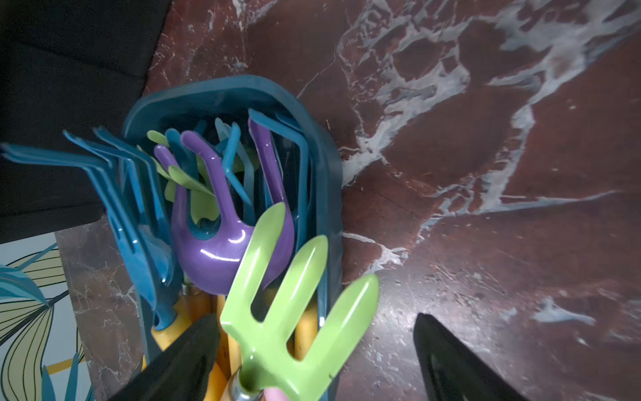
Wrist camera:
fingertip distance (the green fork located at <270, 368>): 5.0 cm
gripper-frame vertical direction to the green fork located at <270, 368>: down
